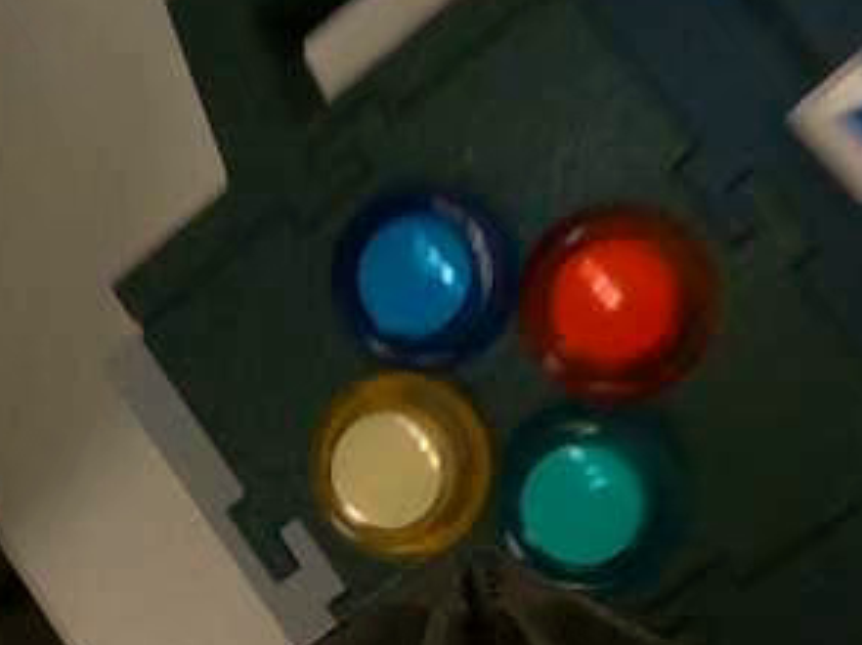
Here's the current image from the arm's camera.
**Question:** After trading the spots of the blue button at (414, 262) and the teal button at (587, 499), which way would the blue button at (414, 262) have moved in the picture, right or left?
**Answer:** right

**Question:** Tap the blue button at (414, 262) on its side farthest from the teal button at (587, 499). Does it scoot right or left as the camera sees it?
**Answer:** right

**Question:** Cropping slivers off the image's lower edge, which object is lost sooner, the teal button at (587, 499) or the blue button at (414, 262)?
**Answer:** the teal button

